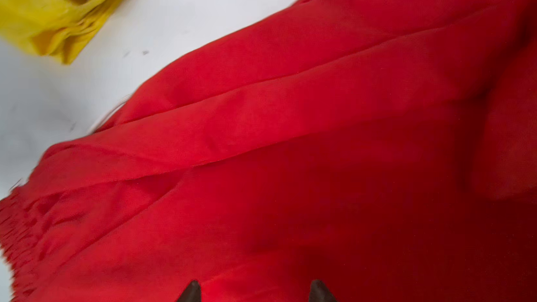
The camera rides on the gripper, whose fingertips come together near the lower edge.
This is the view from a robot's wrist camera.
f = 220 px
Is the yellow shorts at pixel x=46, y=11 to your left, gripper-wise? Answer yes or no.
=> Yes
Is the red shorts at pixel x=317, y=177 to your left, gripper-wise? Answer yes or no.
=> No
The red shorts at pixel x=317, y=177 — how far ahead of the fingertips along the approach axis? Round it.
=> 7 centimeters
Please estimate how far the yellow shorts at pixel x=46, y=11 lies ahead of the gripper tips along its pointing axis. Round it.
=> 23 centimeters
